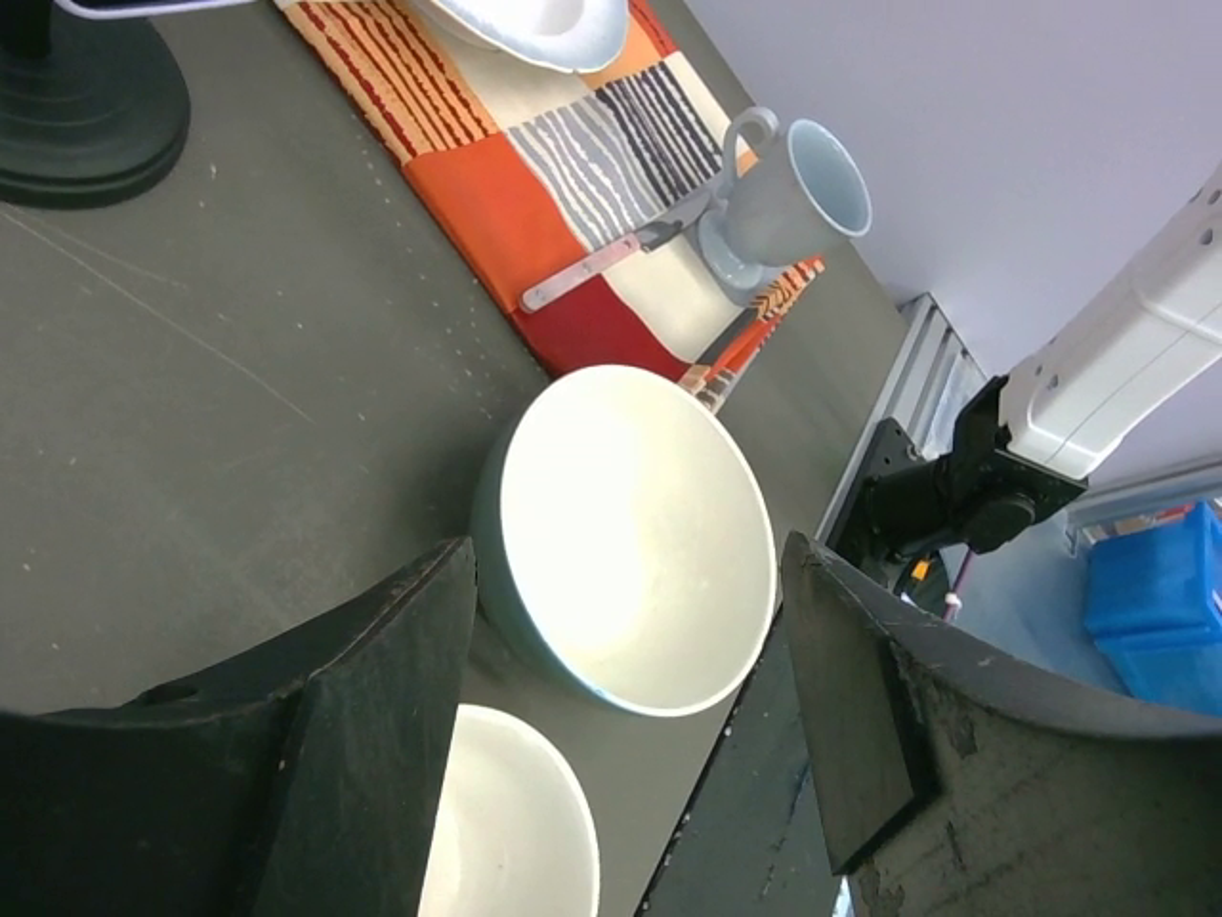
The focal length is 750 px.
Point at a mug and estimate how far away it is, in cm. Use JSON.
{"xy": [799, 201], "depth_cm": 47.1}
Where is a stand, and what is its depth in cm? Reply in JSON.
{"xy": [96, 104], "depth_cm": 28.9}
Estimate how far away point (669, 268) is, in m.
0.504
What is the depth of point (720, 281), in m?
0.537
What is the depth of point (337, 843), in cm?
8.2
